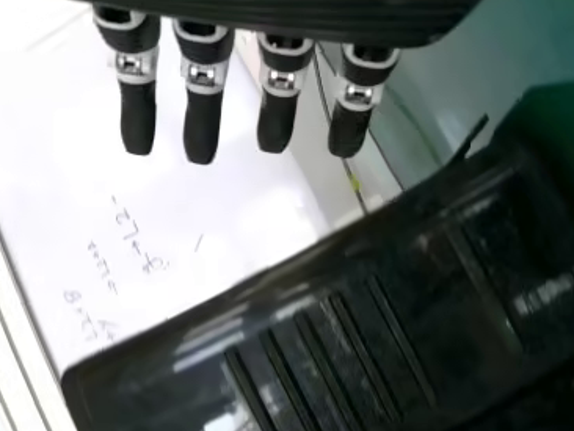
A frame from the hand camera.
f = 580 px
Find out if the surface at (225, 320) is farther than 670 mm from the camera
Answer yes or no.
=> no
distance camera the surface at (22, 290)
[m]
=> Maybe 0.808 m.
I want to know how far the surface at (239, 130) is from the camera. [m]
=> Around 0.779 m.
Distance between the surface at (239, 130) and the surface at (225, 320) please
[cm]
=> 52.6 cm
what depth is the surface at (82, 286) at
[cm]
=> It's roughly 80.0 cm from the lens.
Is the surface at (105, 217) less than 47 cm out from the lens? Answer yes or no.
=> no
